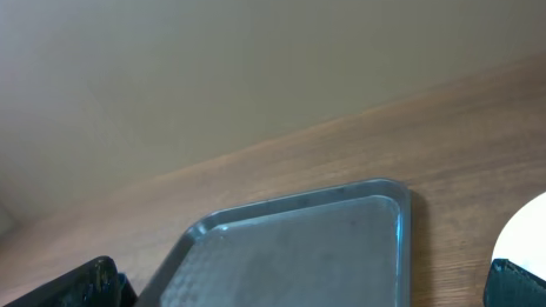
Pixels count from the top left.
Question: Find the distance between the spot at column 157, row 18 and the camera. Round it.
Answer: 61 cm

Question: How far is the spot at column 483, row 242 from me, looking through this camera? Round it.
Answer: 30 cm

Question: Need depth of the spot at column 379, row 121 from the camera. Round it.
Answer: 55 cm

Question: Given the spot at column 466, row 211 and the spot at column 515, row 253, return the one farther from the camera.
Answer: the spot at column 466, row 211

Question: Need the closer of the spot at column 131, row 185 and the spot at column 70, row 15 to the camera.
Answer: the spot at column 70, row 15

